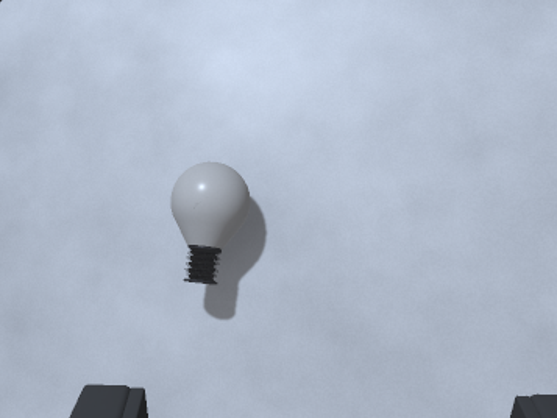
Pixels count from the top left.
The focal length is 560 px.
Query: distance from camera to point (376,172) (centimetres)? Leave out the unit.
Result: 22.9
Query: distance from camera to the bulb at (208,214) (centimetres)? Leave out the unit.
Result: 20.9
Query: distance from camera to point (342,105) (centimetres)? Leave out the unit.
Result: 23.7
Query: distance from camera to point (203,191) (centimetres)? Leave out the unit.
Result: 20.9
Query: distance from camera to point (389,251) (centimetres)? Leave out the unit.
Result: 22.3
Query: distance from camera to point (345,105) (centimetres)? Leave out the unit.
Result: 23.7
